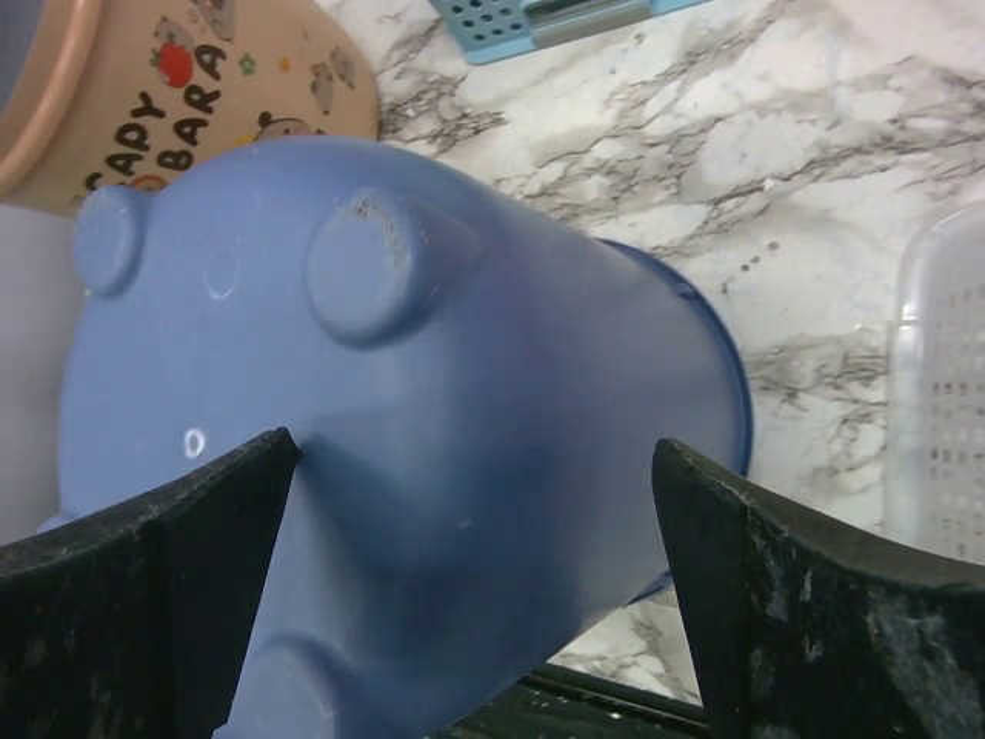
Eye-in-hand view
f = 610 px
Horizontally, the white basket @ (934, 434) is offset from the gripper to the right.
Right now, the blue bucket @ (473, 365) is 22 mm from the gripper tips.
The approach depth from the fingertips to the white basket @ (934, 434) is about 92 mm.
